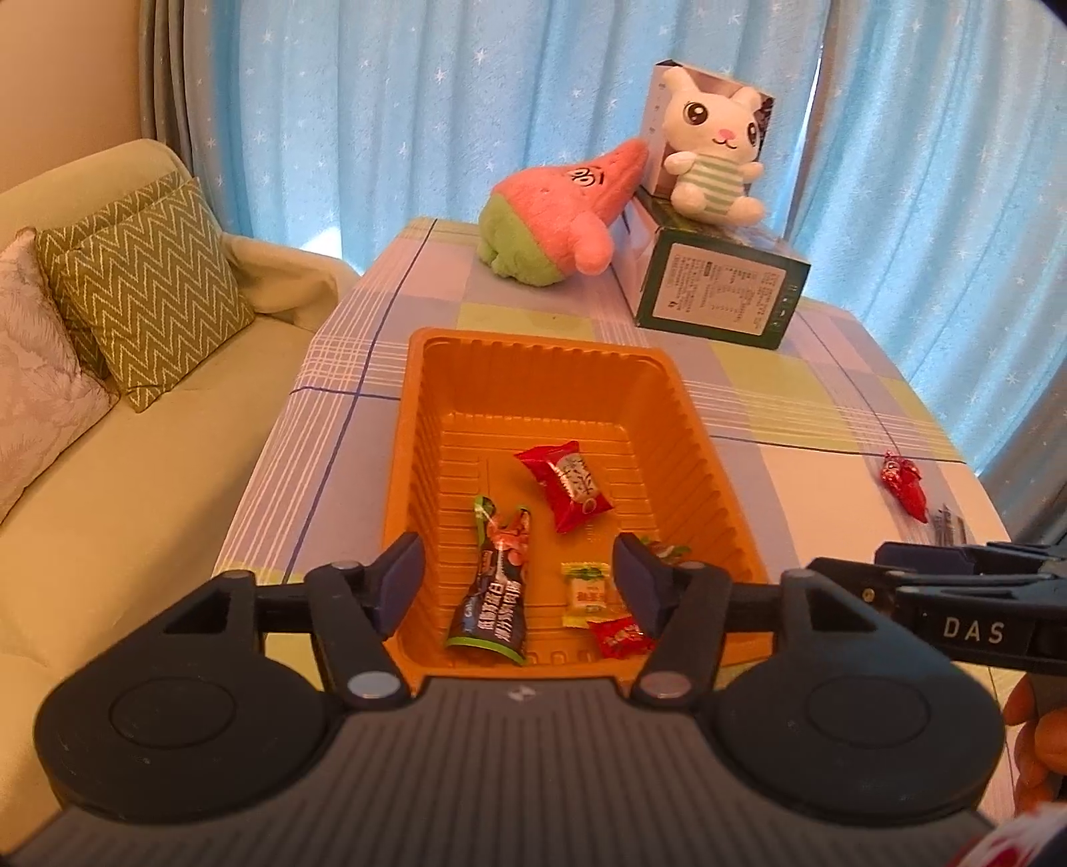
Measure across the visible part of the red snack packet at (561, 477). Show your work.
Actual size ≈ 5.9 cm
Edges: (544, 446), (585, 521)
Size in the image = √((585 − 544)² + (521 − 446)²) = 85 px
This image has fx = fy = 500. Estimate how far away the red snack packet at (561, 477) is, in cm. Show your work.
Distance = focal length × actual size ÷ size in the image = 500 × 5.9 ÷ 85 = 34.7 cm
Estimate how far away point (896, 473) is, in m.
0.42
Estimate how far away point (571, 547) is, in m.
0.33
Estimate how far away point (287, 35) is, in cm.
76.9
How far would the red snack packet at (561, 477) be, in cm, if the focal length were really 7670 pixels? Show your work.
Distance = focal length × actual size ÷ size in the image = 7670 × 5.9 ÷ 85 = 532.4 cm
